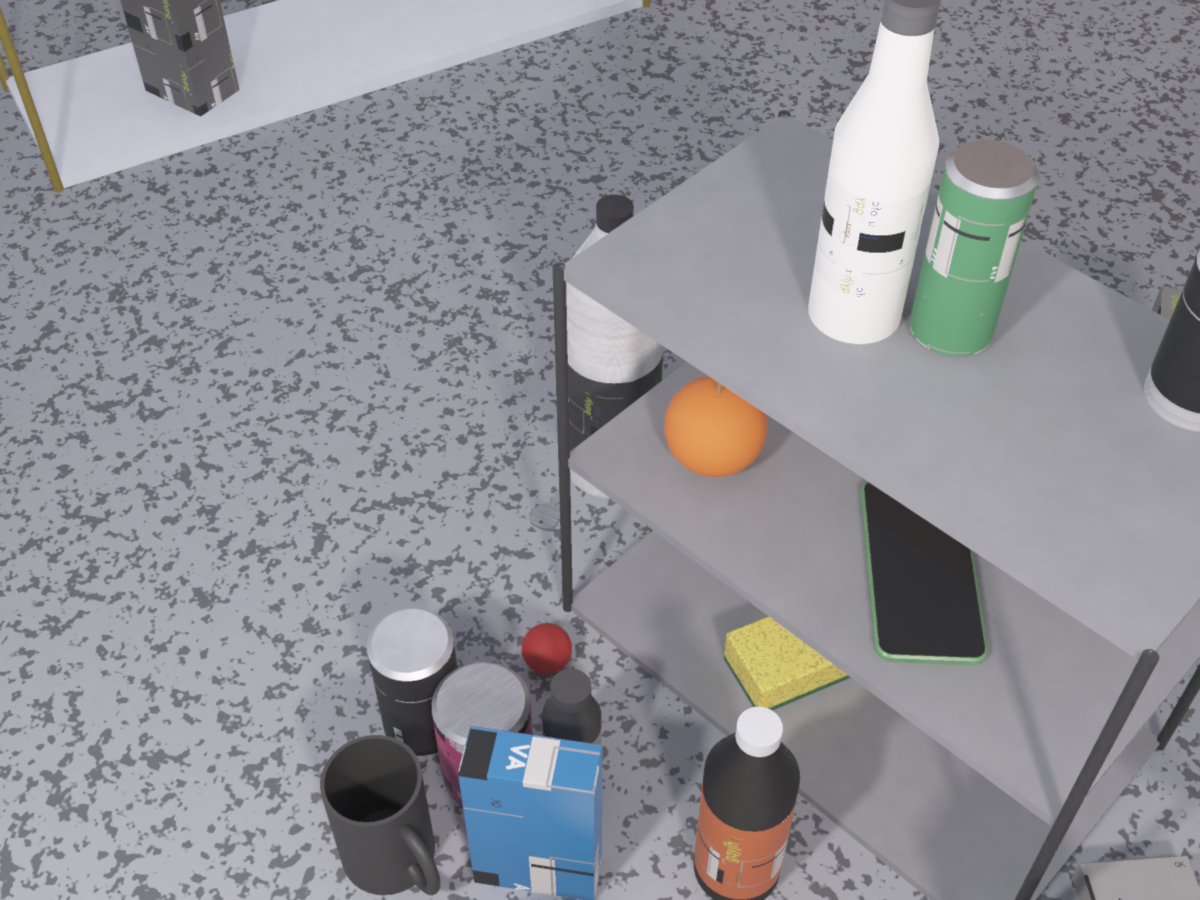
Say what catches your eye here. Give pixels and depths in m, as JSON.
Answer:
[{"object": "bottle", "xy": [746, 810], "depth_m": 0.972}, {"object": "key", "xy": [546, 515], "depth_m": 1.326}]

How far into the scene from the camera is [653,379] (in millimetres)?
1249

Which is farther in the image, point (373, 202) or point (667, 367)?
point (373, 202)

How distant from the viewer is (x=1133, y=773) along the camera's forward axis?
1.147 m

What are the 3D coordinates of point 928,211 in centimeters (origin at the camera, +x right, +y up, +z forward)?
(22.9, 16.6, 100.3)

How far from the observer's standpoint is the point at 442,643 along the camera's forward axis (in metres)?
1.093

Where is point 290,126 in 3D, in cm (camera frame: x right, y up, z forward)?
(-37.0, 38.7, 172.1)

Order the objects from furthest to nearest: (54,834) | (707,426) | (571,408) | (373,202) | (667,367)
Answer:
1. (373,202)
2. (667,367)
3. (571,408)
4. (54,834)
5. (707,426)

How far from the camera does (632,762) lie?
116.3 cm

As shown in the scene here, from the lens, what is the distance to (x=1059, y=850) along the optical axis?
110.4cm

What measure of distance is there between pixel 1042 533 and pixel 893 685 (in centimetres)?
20.2

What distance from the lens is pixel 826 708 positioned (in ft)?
3.891

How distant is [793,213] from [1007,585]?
306 millimetres

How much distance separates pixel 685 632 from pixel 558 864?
0.850ft

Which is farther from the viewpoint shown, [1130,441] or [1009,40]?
[1009,40]

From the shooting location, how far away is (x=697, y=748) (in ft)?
3.843

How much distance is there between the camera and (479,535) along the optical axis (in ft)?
4.314

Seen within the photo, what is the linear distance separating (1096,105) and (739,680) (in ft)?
3.145
